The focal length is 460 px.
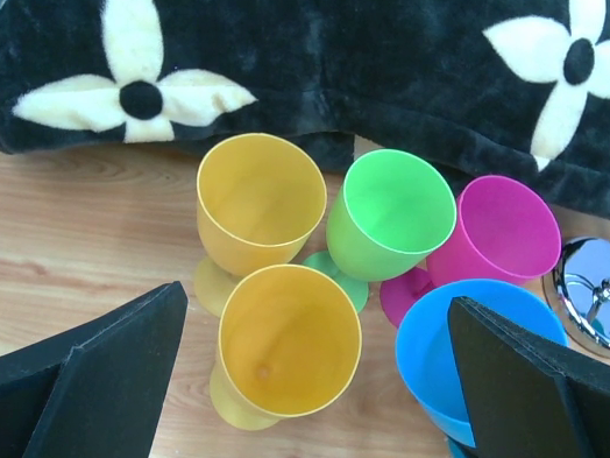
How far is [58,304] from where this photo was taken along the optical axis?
0.39m

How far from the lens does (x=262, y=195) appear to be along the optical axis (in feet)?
1.17

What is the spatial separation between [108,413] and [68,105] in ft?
0.95

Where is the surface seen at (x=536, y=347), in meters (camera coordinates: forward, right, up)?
(0.096, 0.050, -0.026)

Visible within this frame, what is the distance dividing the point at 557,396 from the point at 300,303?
22.9 cm

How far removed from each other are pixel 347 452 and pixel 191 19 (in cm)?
36.6

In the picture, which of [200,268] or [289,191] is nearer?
[289,191]

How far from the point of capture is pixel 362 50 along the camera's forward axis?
1.170 ft

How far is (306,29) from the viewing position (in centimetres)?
34.5

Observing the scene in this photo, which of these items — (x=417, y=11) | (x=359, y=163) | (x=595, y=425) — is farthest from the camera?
(x=417, y=11)

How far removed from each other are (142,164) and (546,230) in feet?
1.24

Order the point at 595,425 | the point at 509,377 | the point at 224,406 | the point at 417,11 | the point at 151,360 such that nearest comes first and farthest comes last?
1. the point at 595,425
2. the point at 509,377
3. the point at 151,360
4. the point at 417,11
5. the point at 224,406

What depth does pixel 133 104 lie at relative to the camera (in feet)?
1.13

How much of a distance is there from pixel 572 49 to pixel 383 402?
0.34 metres

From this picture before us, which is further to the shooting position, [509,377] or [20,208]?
[20,208]

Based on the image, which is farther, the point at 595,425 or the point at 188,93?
the point at 188,93

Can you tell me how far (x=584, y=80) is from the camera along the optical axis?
374 mm

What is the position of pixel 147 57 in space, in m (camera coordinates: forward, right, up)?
(0.337, -0.115, 0.124)

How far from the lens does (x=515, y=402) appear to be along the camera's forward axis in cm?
9.7

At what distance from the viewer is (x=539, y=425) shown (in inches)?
3.36

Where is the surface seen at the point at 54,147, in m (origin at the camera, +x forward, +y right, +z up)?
(0.335, -0.182, 0.059)

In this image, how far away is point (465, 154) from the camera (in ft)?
1.32

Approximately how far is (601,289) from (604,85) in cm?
24.3
